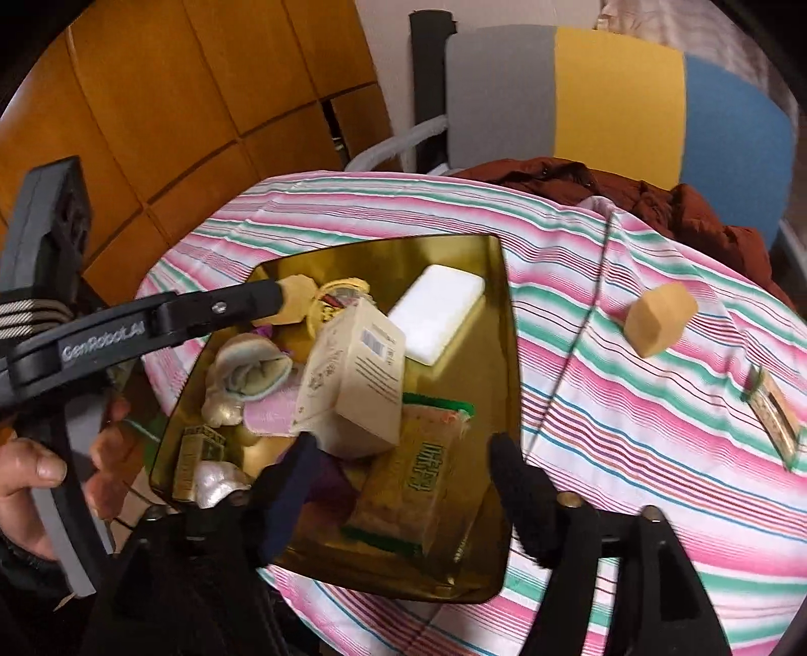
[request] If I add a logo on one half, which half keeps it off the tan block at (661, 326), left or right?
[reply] left
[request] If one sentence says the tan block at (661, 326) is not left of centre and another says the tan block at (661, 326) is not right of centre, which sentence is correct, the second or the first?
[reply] the first
